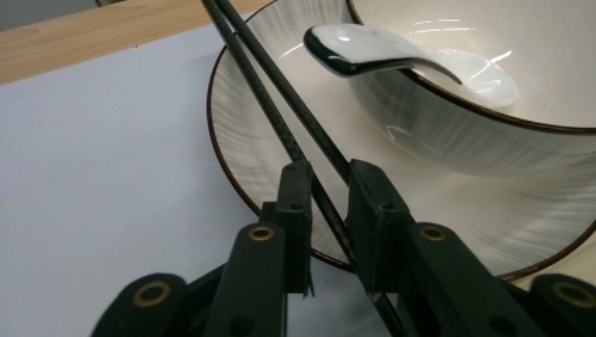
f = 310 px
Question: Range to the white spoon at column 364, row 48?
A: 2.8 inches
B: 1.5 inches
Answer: A

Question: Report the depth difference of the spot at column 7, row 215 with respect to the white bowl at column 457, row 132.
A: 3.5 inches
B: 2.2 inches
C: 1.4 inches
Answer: B

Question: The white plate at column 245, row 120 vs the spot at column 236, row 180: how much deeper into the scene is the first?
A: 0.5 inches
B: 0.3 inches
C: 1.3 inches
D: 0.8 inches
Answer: C

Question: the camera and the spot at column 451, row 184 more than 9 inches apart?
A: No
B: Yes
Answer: A

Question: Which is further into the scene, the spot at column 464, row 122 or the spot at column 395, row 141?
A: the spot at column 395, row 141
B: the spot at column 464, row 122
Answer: A

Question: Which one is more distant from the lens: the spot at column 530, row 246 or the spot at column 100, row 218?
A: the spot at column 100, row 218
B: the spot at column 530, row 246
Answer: A

